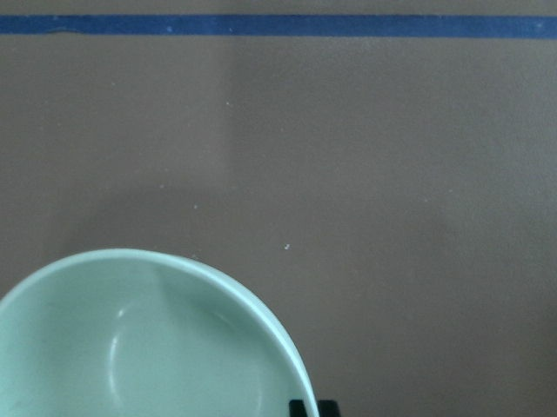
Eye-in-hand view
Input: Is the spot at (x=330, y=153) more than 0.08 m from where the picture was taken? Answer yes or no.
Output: Yes.
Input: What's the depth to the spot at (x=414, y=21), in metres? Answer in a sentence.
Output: The camera sees the spot at (x=414, y=21) at a depth of 0.182 m.
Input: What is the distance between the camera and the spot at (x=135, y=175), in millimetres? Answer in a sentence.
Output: Seen from the camera, the spot at (x=135, y=175) lies at a depth of 196 mm.
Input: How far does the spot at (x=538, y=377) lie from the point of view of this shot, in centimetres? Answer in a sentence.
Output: The camera is separated from the spot at (x=538, y=377) by 17.5 cm.
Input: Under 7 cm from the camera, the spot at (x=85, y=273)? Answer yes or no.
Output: No.
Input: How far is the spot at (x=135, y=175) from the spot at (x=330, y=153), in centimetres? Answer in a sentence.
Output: The spot at (x=135, y=175) and the spot at (x=330, y=153) are 9.5 cm apart.
